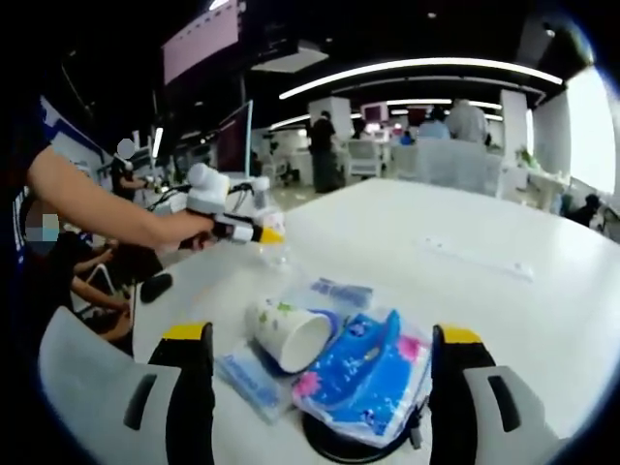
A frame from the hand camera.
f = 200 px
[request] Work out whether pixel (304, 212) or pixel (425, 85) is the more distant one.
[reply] pixel (425, 85)
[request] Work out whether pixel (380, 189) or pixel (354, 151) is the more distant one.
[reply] pixel (354, 151)
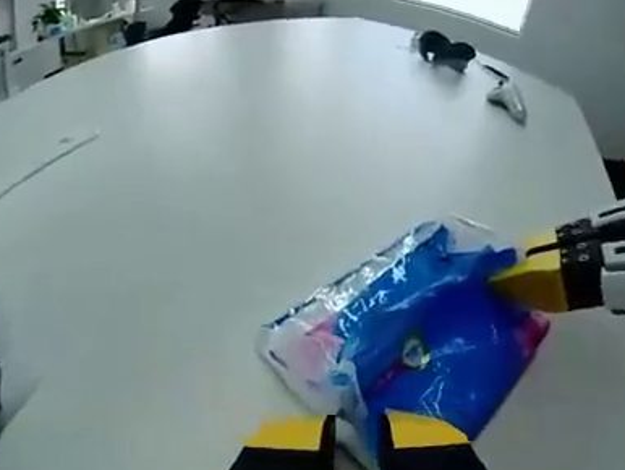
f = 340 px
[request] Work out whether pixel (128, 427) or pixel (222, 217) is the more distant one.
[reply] pixel (222, 217)
